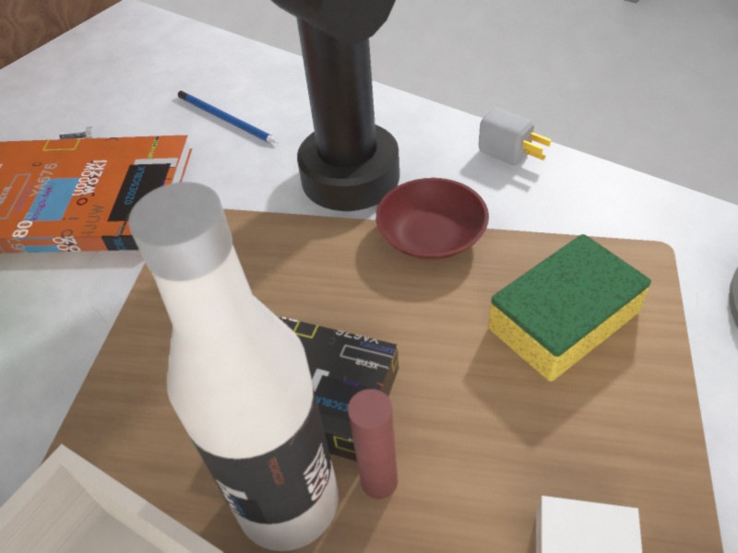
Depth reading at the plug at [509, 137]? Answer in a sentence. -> The camera is 0.552 meters from the plug at [509, 137].
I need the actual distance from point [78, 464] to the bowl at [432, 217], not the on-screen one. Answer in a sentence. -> I'd say 0.309 meters.
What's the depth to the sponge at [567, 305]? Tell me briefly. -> Somewhere near 0.428 meters.
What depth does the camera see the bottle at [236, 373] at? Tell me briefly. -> About 0.256 meters from the camera.
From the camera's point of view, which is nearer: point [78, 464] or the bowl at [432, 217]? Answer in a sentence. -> It looks like point [78, 464] is nearer.
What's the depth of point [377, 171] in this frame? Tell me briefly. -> Roughly 0.529 meters.
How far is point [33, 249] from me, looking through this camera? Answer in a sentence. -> I'd say 0.538 meters.
